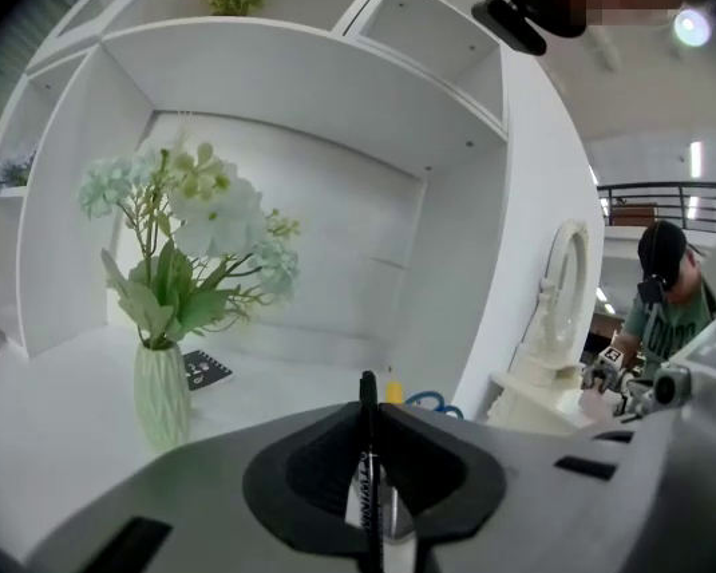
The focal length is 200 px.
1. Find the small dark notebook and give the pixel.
(204, 370)
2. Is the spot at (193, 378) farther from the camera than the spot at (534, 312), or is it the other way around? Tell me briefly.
the spot at (534, 312)
